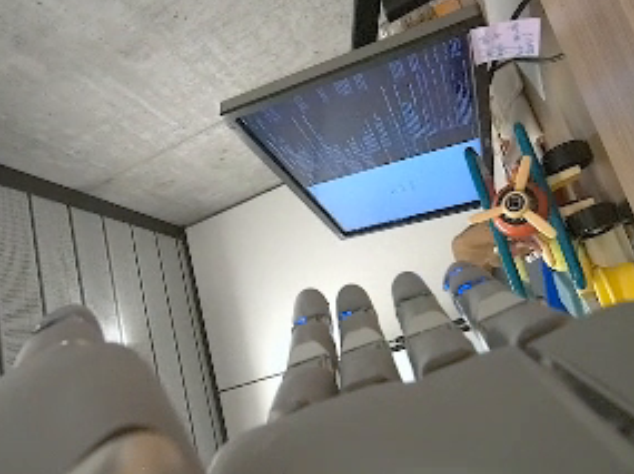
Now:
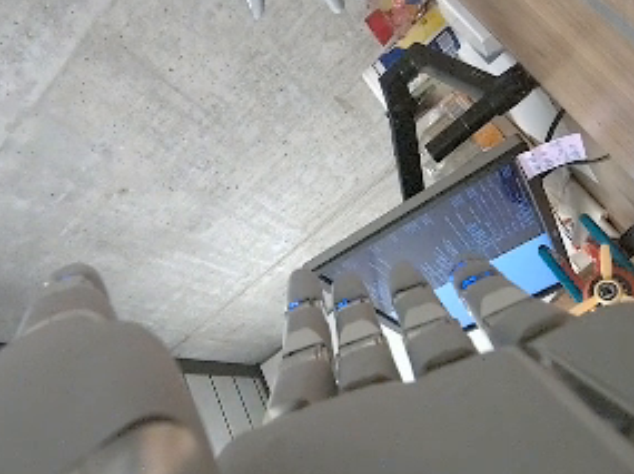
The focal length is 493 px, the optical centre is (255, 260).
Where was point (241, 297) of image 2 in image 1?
[174, 150]
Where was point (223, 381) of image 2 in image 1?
[144, 235]
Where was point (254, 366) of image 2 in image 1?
[179, 227]
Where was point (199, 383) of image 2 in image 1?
[117, 231]
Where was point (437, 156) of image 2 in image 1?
[391, 15]
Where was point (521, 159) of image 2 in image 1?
[473, 36]
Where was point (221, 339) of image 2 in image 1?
[147, 190]
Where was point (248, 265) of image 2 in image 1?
[185, 116]
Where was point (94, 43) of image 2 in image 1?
out of view
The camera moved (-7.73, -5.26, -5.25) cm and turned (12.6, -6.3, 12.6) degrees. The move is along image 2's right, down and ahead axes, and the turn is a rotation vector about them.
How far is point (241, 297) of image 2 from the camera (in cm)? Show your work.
Match in image 1: (174, 150)
Lens distortion: small, but non-square pixels can throw off triangulation
Estimated depth: about 208.8 cm
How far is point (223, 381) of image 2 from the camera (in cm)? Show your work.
Match in image 1: (144, 235)
Lens distortion: small, but non-square pixels can throw off triangulation
Estimated depth: about 246.9 cm
